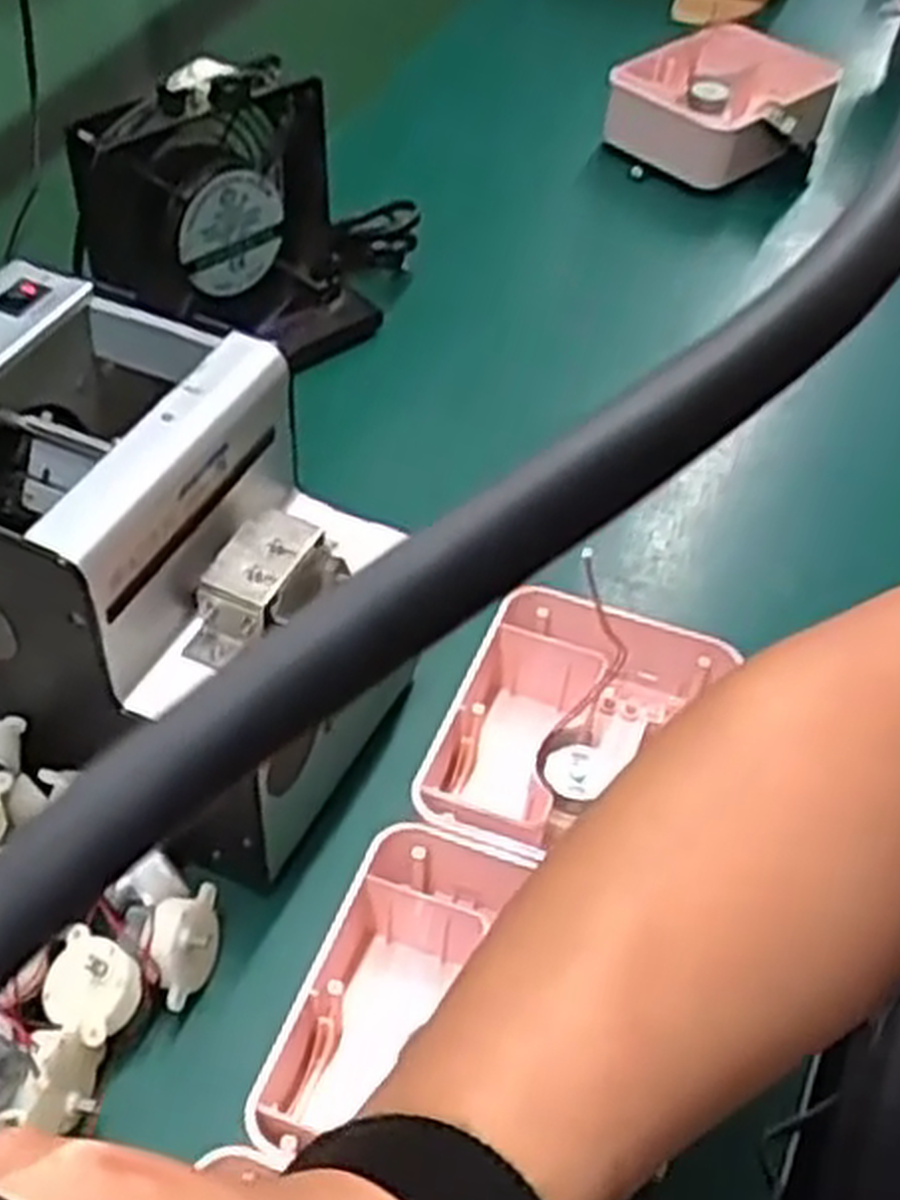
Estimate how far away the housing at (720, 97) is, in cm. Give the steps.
Edges: (606, 104), (830, 104)
Physical size ≈ 14.3 cm
Size in the image = 830 - 606 = 224 px
Focal length ≈ 1260 px
Distance from the camera = focal length · physical size / size in the image = 1260 · 14.3 / 224 = 80.4 cm
